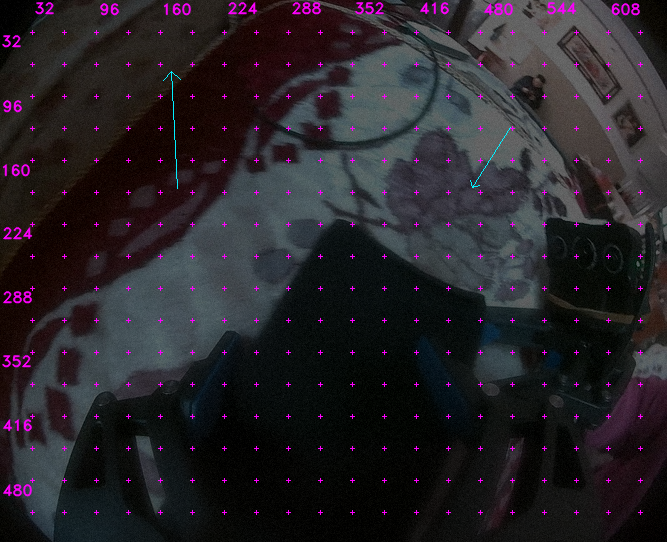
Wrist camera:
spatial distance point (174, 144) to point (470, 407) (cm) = 25.1
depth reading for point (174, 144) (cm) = 16.7
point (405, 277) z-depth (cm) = 13.9
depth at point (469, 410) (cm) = 6.1
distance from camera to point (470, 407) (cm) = 6.2
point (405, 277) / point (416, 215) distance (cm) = 8.9
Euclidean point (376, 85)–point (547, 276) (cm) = 24.9
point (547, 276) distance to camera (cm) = 19.6
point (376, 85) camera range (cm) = 17.6
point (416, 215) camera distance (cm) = 20.4
